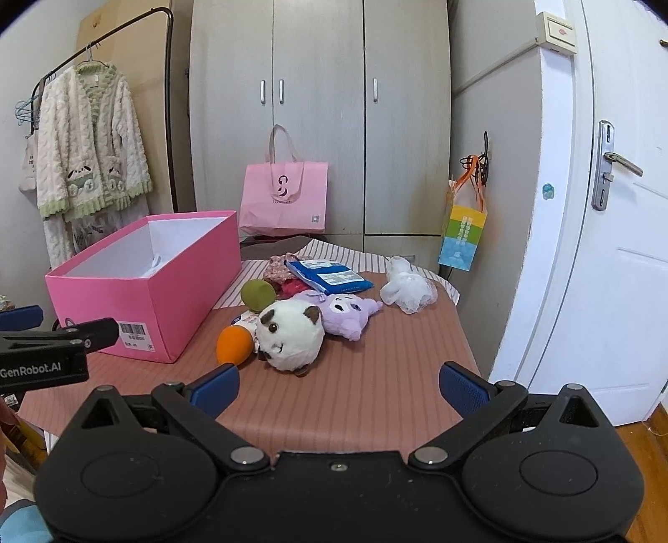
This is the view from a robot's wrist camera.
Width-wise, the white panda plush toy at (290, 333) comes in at 7 cm.
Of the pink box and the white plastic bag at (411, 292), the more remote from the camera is the white plastic bag.
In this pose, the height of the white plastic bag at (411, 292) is 6 cm.
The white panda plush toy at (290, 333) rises 7 cm from the tabletop.
